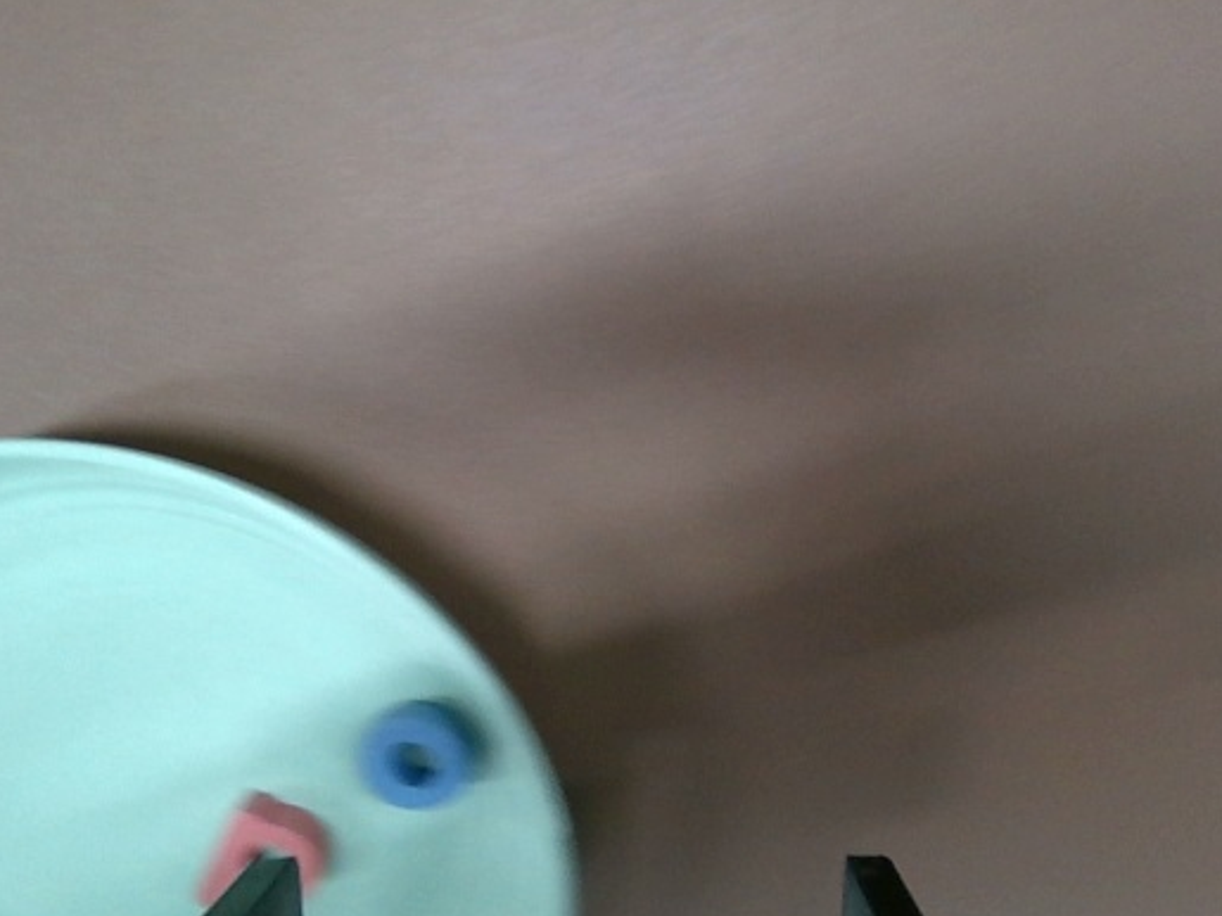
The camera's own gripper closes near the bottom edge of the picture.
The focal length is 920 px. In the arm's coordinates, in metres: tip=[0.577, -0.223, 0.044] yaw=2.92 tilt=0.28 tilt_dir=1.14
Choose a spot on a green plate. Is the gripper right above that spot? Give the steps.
Green plate: at (60, 639)
Going straight down, the gripper lands at: (600, 724)
Offset right in the picture ≈ -0.120 m
Offset up in the picture ≈ 0.023 m
Picture right, in the arm's axes = (cos(yaw), sin(yaw)) = (cos(2.92), sin(2.92)) = (-0.976, 0.220)
Picture up, in the arm's axes = (-sin(yaw), cos(yaw)) = (-0.220, -0.976)
Move = offset right × picture right + offset up × picture up = -0.120 × (-0.976, 0.220) + 0.023 × (-0.220, -0.976) = (0.112, -0.049) m
Goal = tip + move = (0.577, -0.223) + (0.112, -0.049) = (0.689, -0.272) m
Length of the move = √(0.112² + (-0.049)²) = 0.122 m
Lined up (within 0.02 m)? 0.122 ≥ 0.02, so no
